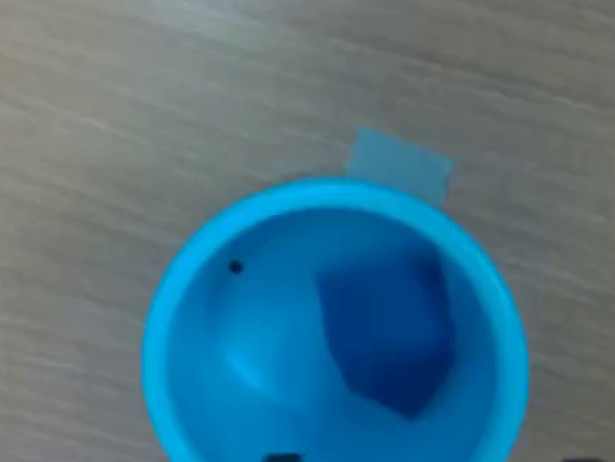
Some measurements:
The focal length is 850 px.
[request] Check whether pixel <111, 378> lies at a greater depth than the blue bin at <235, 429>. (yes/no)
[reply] yes
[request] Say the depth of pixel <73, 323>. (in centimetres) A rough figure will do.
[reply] 30 centimeters
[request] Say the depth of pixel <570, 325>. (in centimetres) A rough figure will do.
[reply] 30 centimeters
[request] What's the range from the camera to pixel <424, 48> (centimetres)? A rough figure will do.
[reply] 28 centimeters
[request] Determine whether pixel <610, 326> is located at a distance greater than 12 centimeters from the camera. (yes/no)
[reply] yes
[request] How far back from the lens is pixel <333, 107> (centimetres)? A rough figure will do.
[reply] 28 centimeters
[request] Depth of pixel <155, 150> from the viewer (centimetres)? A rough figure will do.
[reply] 29 centimeters
